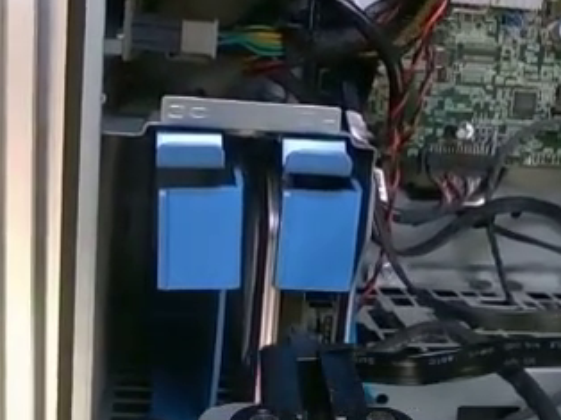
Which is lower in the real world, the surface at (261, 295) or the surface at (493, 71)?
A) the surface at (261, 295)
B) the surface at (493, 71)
B
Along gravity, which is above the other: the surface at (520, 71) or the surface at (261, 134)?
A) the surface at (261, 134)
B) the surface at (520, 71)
A
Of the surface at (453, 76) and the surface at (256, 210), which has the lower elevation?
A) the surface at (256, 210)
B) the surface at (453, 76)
B
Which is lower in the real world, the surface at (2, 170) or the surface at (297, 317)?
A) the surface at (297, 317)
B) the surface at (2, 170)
B
